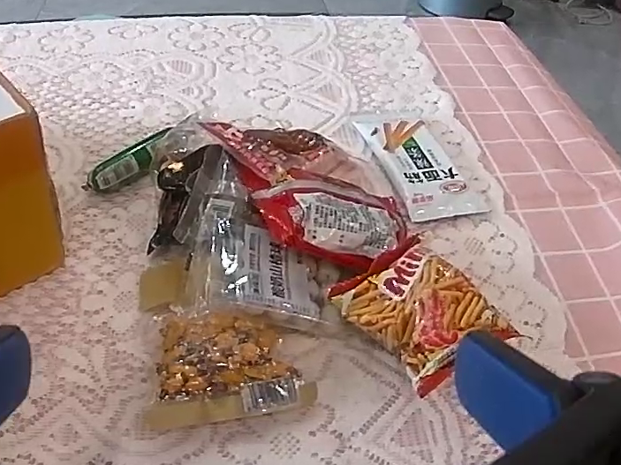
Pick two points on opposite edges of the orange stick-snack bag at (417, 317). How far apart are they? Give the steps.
Actual span ≈ 5.9 cm
Opposite edges: (385, 347), (465, 275)
Span in the image = √((465 - 385)² + (347 - 275)²) = 108 px
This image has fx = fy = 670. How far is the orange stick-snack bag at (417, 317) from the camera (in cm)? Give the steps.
Distance from the camera = focal length · actual span / span in the image = 670 · 5.9 / 108 = 36.6 cm
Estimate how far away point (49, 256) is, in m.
0.395
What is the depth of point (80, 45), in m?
0.648
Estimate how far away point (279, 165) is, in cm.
41.3
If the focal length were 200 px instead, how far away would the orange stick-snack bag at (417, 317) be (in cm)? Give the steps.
Distance from the camera = focal length · actual span / span in the image = 200 · 5.9 / 108 = 10.9 cm
